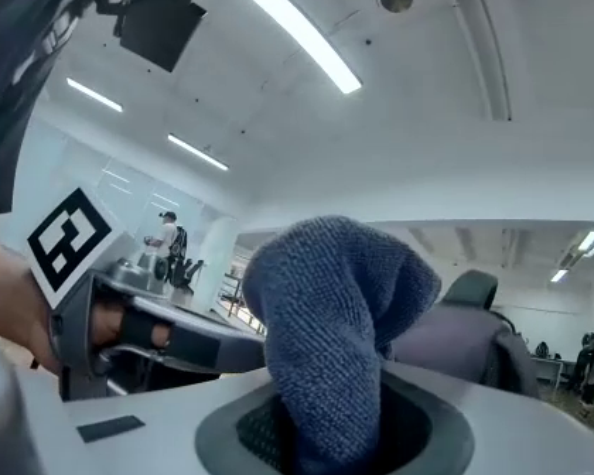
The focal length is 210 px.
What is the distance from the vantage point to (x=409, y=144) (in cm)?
239.5

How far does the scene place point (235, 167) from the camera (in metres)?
5.057

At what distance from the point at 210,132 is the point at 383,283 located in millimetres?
4902

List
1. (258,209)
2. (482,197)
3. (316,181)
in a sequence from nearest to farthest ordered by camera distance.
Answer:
1. (482,197)
2. (316,181)
3. (258,209)

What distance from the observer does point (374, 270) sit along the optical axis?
0.242 feet

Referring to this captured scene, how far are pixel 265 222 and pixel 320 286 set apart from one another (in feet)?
14.591

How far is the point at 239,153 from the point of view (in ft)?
14.902

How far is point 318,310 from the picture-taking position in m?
0.064

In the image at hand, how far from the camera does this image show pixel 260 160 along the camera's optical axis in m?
4.576

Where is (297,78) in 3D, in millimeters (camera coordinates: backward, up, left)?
(-2511, 2087, 67)

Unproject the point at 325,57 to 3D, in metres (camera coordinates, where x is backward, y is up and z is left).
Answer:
(-1.441, 1.447, -0.167)

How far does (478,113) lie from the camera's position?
1.781 m

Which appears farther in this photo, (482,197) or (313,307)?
(482,197)

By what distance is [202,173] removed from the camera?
15.717 feet

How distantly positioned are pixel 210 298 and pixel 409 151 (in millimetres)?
4991

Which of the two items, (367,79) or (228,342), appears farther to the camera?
(367,79)

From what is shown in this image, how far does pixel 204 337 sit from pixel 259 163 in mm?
4951

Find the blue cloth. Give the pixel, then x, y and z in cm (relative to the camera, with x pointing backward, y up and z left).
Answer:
(328, 304), at (-6.5, -2.1, -1.0)
